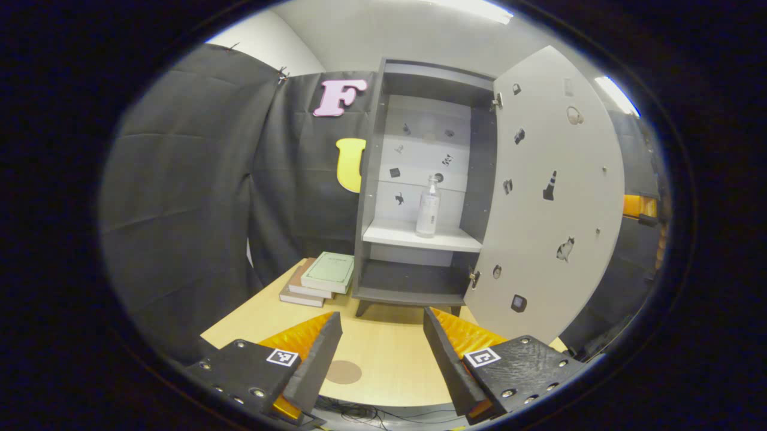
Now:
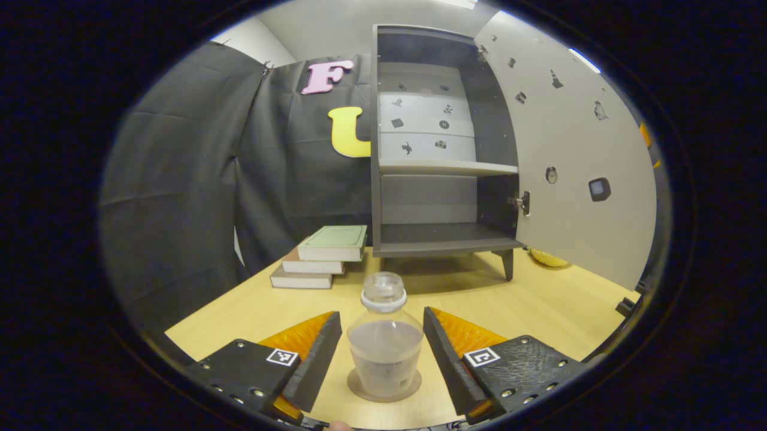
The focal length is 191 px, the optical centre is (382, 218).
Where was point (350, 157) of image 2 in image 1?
[352, 192]
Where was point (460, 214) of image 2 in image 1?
[435, 260]
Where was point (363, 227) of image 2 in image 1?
[353, 261]
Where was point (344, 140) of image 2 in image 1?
[348, 174]
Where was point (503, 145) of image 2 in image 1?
[481, 218]
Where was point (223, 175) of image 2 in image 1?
[239, 193]
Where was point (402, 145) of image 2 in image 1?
[396, 196]
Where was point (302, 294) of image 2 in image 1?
[301, 309]
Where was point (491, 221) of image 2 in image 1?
[456, 272]
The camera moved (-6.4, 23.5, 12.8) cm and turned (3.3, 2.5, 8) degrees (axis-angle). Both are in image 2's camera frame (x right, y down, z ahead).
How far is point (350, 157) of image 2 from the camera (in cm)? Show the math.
Same point in image 1: (352, 192)
Lens distortion: too large to triangulate
Depth by eye ~ 80.8 cm
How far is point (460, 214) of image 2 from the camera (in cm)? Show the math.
Same point in image 1: (435, 260)
Lens distortion: too large to triangulate
Depth by eye ~ 66.9 cm
